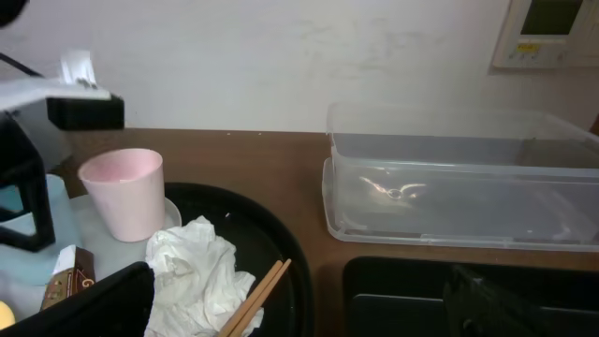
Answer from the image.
- the light blue cup seen at 28,266 ahead of fingertips along the gripper's axis: 0.134 meters
- sideways move to the pink cup seen at 138,195: left: 0.158 meters
- lateral move to align with the light blue cup seen at 28,266: left: 0.240 meters
